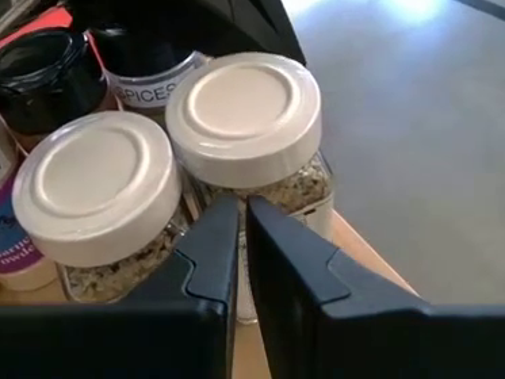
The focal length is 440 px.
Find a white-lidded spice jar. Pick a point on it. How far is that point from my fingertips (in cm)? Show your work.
Where the fingertips would meet: at (243, 213), depth: about 10.9 cm
White-lidded spice jar: at (244, 103), depth: about 12.2 cm
Forward = object depth - fingertip depth = 12.2 - 10.9 = 1.3 cm
Right of the fingertips: about 0.2 cm
Down from the fingertips: about -2.8 cm
Straight-line distance = sqrt(forward^2 + right^2 + down^2) = sqrt(1.3^2 + 0.2^2 + (-2.8)^2) = 3.1 cm
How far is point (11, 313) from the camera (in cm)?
3.5
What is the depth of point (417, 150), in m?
1.26
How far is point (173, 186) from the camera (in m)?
0.12
